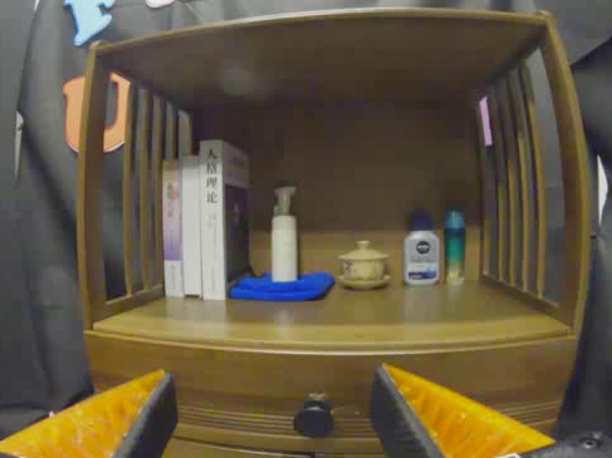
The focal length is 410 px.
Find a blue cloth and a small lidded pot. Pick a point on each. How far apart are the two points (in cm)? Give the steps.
Blue cloth: at (283, 287), depth ≈ 59.0 cm
Small lidded pot: at (363, 264), depth ≈ 63.1 cm
Gap in the image plane ≈ 13.3 cm
Depth gap = 63.1 − 59.0 = 4.1 cm
Straight-line distance = √(gap in the image plane² + depth gap²) = √(13.3² + 4.1²) = 13.9 cm
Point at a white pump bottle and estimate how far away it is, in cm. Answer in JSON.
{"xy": [284, 235], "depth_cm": 69.0}
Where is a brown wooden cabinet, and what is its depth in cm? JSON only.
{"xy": [327, 348], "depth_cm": 36.9}
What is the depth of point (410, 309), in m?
0.49
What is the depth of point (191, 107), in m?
0.72
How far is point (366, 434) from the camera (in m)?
0.34
